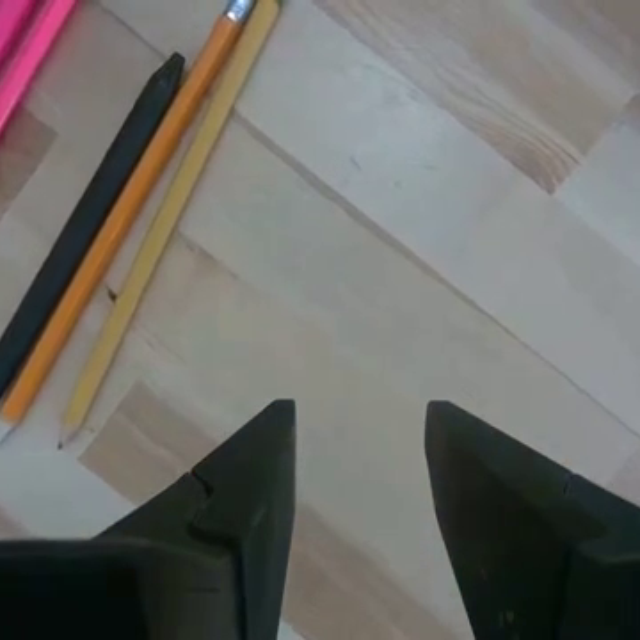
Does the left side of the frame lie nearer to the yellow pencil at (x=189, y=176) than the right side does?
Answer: yes
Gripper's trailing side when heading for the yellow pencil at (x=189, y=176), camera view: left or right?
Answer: right
